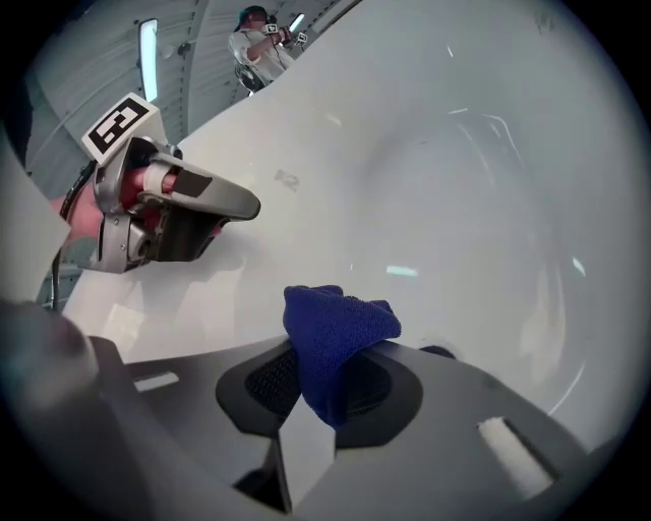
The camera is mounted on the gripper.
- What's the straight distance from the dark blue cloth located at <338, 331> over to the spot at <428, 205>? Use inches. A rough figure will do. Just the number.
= 11
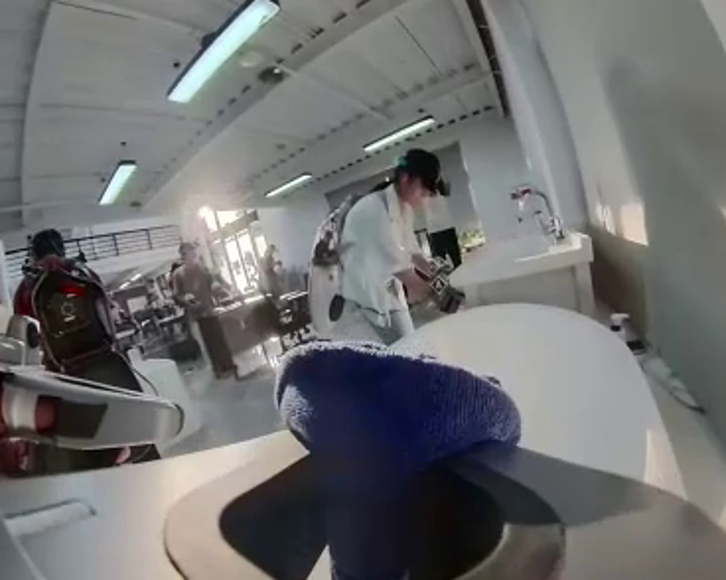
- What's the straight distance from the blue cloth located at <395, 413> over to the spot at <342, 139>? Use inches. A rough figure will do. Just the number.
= 179
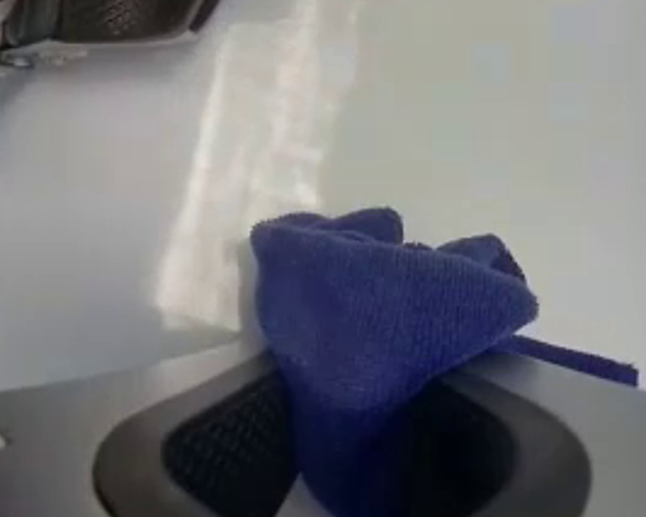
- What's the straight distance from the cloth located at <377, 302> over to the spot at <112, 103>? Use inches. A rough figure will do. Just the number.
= 5
